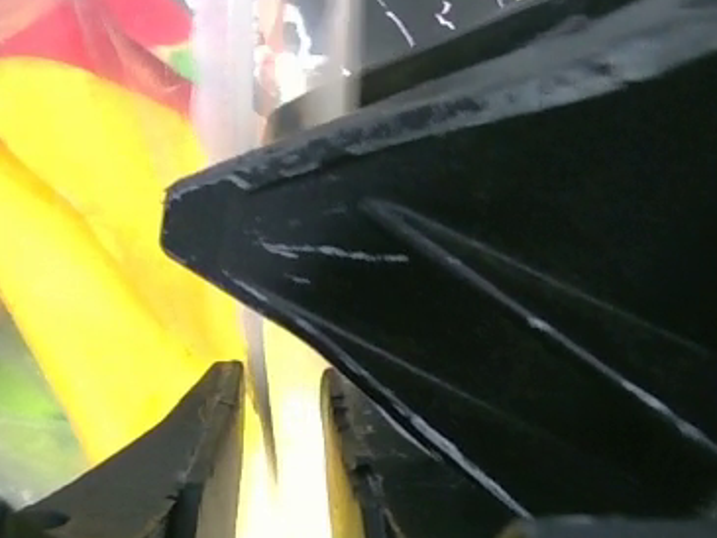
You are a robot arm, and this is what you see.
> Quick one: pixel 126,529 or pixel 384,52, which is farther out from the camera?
pixel 384,52
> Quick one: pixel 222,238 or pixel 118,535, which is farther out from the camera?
pixel 222,238
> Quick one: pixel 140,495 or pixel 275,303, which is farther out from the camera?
pixel 275,303
